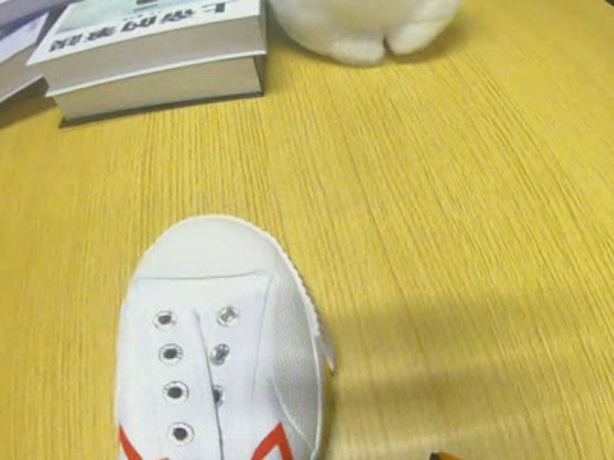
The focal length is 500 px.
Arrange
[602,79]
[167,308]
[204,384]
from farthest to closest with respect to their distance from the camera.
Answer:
[602,79] → [167,308] → [204,384]

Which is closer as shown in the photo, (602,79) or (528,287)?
(528,287)

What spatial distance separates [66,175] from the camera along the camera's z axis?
1.071 ft

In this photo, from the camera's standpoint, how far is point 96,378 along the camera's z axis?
22.7cm

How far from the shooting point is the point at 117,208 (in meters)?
0.298

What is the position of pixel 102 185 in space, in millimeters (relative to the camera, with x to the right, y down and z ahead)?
(-136, -36, 313)

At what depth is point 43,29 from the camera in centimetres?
35.3

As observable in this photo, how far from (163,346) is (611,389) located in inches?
7.90

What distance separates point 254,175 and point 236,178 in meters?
0.011

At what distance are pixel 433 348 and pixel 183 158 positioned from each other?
0.208 meters

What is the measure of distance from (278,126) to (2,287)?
0.710 feet

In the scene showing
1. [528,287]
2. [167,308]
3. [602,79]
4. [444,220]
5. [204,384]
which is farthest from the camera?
[602,79]

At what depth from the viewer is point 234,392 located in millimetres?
168

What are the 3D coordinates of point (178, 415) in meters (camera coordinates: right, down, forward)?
(-0.046, 0.075, 0.163)

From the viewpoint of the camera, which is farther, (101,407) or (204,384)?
(101,407)

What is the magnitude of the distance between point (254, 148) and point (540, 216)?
18.0 cm

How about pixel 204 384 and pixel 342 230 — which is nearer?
pixel 204 384

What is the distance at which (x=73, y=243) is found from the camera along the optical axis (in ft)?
0.935

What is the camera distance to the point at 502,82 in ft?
1.102

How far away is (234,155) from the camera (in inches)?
12.33

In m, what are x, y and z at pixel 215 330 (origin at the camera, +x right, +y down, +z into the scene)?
(-0.036, 0.044, 0.186)

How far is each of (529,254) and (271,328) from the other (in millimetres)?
144

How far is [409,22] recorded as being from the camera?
33.6 centimetres
